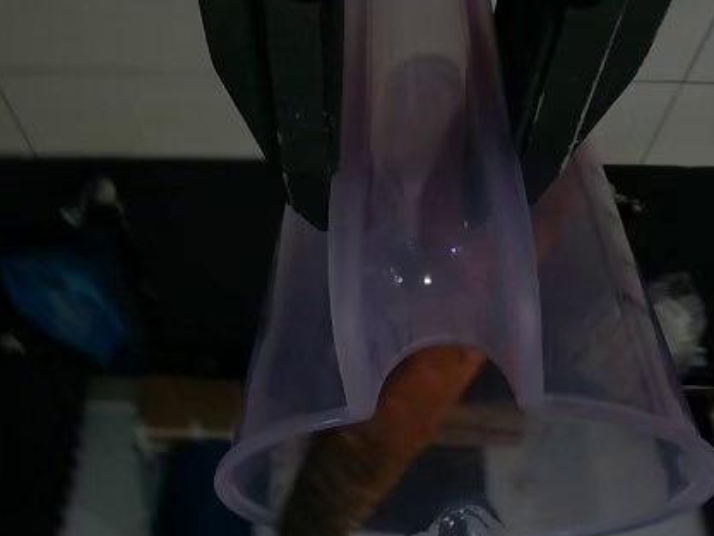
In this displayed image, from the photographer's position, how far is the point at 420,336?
0.273ft

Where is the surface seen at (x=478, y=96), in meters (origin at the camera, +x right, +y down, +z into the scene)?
(0.016, -0.022, 0.089)

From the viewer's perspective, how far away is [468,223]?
0.085m

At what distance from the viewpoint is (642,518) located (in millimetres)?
129

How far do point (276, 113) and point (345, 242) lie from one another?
1.8 centimetres

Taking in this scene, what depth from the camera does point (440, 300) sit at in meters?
0.083

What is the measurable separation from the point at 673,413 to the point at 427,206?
0.052 m

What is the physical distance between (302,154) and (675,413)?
69mm

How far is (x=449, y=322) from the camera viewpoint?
0.083 metres

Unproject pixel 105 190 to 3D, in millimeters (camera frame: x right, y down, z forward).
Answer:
(-405, -124, 1110)

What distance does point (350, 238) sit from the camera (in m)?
0.086

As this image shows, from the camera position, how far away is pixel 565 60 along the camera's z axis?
0.073m

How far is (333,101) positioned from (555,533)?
0.106 metres

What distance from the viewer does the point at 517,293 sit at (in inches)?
3.17

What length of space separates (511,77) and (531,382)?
0.037m

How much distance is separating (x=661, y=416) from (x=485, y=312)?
38mm

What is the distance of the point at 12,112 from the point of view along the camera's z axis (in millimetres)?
1028

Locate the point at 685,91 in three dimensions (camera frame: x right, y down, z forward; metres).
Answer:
(0.483, -0.259, 1.024)
